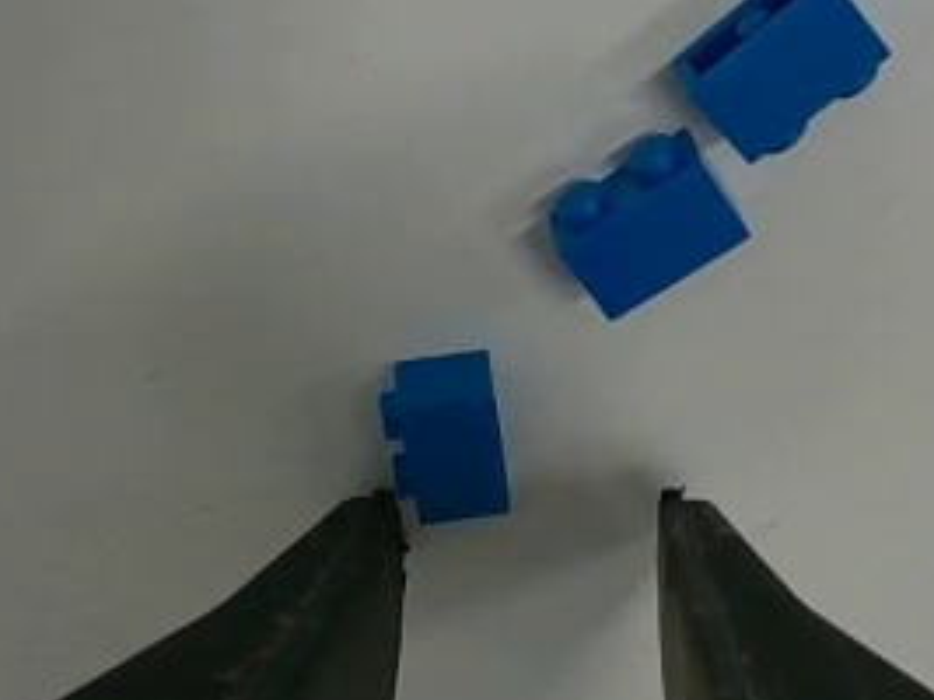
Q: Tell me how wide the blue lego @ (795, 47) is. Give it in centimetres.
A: 1.5
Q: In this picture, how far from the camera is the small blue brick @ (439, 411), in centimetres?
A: 13.7
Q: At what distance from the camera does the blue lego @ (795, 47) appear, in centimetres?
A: 11.7
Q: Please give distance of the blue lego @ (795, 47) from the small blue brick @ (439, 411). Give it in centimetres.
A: 5.0
